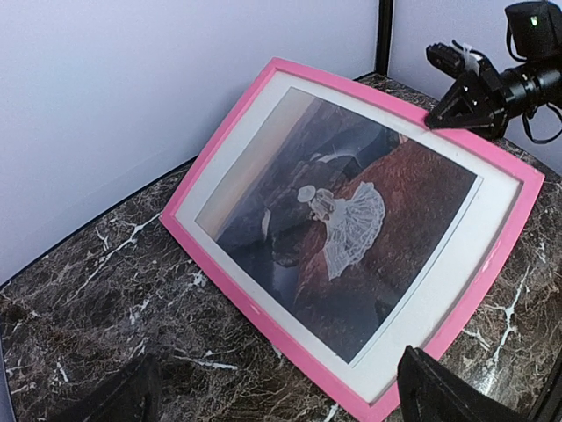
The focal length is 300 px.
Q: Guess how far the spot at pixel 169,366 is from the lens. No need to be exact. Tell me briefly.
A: 13 inches.
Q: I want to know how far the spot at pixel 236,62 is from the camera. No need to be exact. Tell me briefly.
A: Roughly 22 inches.
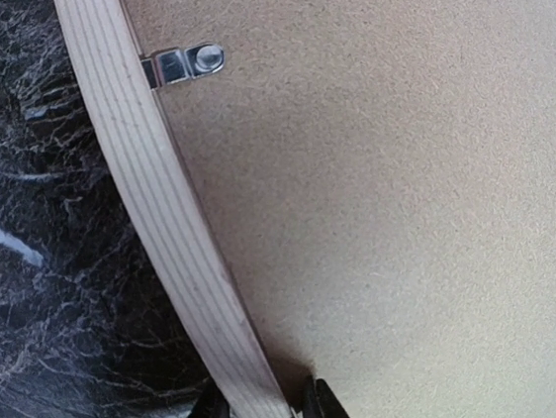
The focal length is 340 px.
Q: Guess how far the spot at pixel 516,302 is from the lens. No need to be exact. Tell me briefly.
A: 4 inches.
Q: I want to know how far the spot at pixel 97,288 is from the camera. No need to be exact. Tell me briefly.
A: Roughly 3 inches.
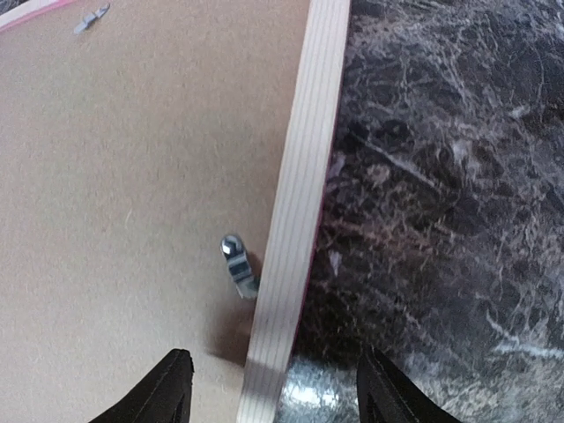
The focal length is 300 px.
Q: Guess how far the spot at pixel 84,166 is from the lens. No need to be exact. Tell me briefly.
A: 5 inches.
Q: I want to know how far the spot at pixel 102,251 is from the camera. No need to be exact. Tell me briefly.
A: Roughly 5 inches.
